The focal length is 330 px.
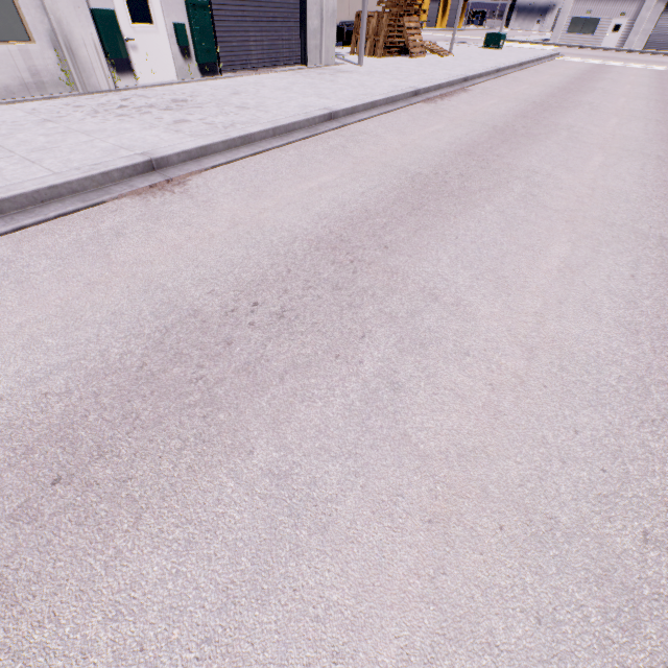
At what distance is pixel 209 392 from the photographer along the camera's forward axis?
2.52 meters

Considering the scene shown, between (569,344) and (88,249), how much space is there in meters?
5.18

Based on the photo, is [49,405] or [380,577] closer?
[380,577]

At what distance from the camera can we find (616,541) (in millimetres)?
1919

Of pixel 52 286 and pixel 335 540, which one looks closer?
pixel 335 540

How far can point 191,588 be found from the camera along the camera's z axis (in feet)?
5.52

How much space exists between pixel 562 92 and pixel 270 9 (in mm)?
12356

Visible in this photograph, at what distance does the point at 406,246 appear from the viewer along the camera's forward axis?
4.23m

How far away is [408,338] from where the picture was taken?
3.04 metres

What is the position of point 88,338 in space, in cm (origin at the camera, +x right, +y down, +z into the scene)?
(-211, 4, 287)

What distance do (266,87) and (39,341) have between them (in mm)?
10917

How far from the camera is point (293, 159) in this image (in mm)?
6461

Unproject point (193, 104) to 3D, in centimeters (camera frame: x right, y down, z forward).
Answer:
(-346, -565, 824)

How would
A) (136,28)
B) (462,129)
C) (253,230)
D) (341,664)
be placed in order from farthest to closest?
(136,28), (462,129), (253,230), (341,664)

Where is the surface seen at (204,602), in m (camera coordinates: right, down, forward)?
(-0.64, 1.32, 1.64)

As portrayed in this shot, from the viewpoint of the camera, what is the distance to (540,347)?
3033 mm

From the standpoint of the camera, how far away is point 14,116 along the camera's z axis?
22.3 ft

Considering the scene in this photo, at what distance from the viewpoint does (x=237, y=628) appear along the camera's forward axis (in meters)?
1.58

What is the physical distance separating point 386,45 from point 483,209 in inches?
746

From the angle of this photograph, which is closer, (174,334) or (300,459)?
(300,459)

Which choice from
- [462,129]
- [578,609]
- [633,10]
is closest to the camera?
[578,609]

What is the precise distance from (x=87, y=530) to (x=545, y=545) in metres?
2.56

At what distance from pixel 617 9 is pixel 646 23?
3495 millimetres
